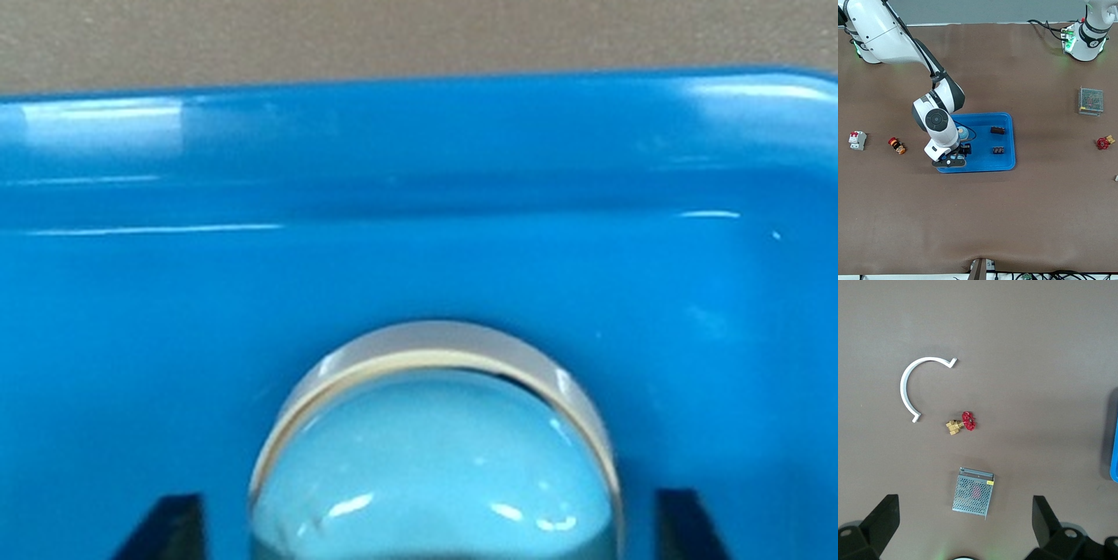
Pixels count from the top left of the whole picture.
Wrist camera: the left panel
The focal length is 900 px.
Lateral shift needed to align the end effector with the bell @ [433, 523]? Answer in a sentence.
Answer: Relative to the jaws, the side-to-side position of the bell @ [433, 523] is 0.003 meters to the right.
